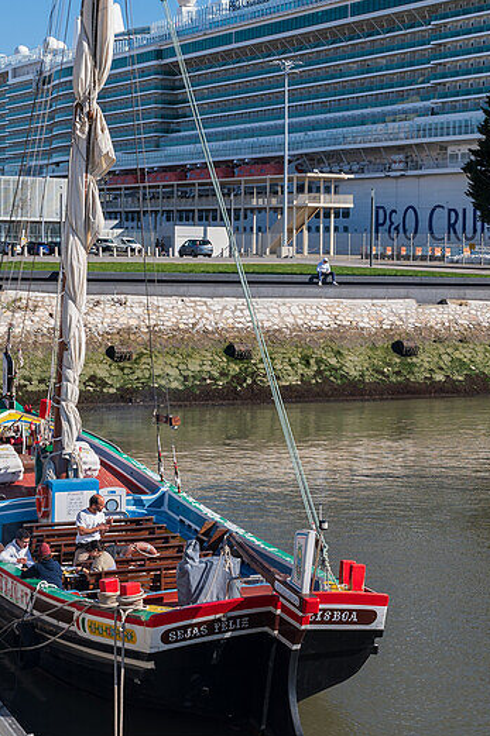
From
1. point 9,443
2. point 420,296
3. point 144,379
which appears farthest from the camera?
point 420,296

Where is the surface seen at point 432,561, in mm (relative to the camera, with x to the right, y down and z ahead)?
(2626, 2703, 17655)

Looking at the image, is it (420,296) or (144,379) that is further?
(420,296)

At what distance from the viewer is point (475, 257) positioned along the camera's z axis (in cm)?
7349

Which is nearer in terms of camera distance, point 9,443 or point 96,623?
point 96,623

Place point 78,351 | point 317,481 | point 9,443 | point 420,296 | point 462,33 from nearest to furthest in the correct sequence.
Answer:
point 78,351, point 9,443, point 317,481, point 420,296, point 462,33

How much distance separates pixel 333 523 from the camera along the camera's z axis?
19.8 meters

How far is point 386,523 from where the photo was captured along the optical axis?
19877 millimetres

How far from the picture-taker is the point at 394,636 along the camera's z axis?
14285 millimetres

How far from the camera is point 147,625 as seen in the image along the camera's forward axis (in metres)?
10.7

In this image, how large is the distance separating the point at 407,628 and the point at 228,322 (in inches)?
934

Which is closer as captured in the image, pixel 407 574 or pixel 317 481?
pixel 407 574

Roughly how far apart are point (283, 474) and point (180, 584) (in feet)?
41.8

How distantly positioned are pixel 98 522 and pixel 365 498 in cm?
898

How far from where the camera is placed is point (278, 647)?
10800 mm

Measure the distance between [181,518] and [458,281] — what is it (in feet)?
108

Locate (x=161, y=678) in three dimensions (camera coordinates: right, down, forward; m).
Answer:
(-0.70, 2.64, 10.90)

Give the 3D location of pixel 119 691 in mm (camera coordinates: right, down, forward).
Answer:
(-947, 2445, 9721)

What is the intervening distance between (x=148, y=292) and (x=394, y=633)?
2507 centimetres

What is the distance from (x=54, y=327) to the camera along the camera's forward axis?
36.7 m

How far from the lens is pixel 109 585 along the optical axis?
12.0 meters

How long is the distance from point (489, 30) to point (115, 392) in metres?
50.0

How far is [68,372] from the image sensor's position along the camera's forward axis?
1583 centimetres
